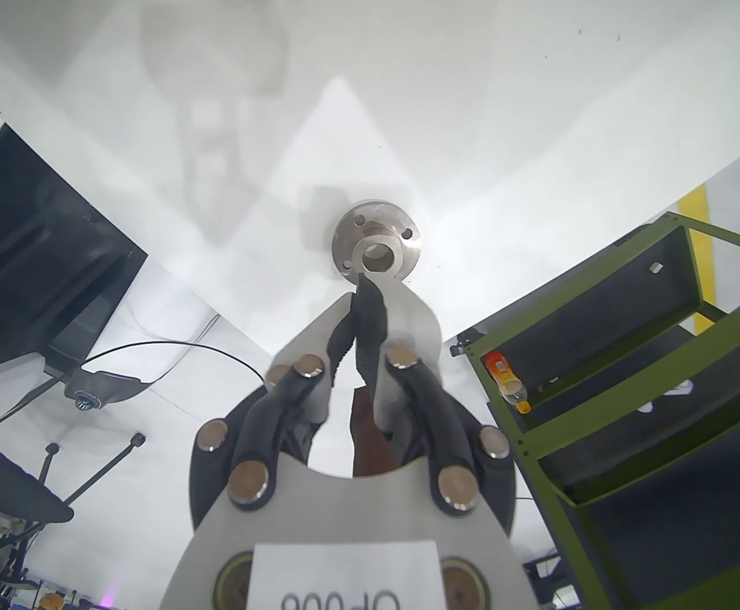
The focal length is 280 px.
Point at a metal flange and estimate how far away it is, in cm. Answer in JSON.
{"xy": [347, 237], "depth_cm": 17.3}
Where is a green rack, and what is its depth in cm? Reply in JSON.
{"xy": [607, 375], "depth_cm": 87.7}
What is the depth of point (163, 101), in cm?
14.4
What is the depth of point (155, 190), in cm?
16.7
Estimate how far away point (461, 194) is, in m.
0.168
